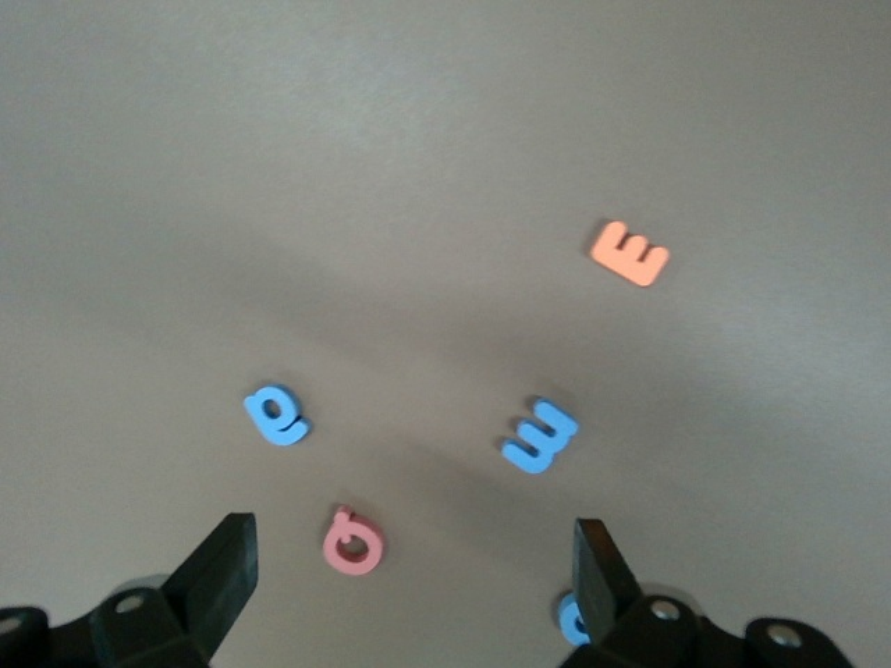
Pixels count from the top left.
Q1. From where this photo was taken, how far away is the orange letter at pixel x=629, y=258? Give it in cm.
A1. 25.5 centimetres

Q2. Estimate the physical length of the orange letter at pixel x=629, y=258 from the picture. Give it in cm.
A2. 3.3 centimetres

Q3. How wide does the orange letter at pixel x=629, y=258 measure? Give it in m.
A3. 0.020 metres

